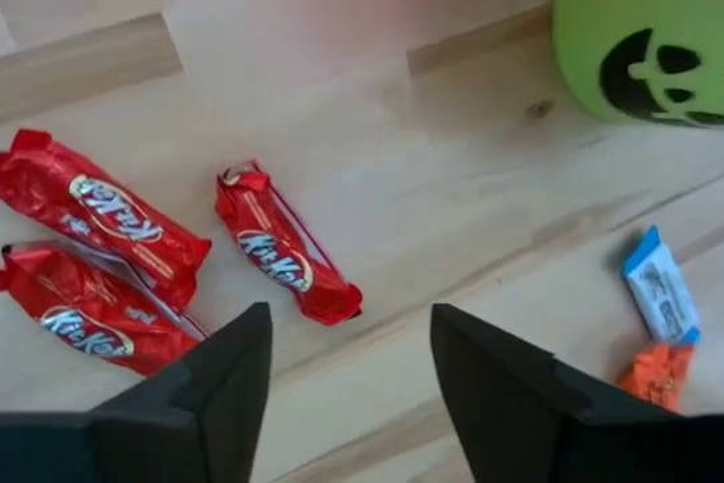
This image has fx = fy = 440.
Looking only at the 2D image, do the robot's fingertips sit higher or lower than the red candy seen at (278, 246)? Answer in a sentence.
In the 2D image, the robot's fingertips appear lower than the red candy seen at (278, 246).
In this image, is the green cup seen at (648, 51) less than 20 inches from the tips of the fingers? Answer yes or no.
yes
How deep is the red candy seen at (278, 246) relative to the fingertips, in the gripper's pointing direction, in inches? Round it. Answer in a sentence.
Looking down the gripper's axis, the fingertips are behind the red candy seen at (278, 246) by 3 inches.
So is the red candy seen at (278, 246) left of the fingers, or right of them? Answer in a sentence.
From the hand's current position, the red candy seen at (278, 246) is to the left.
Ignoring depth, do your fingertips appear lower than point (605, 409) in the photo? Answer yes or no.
No.
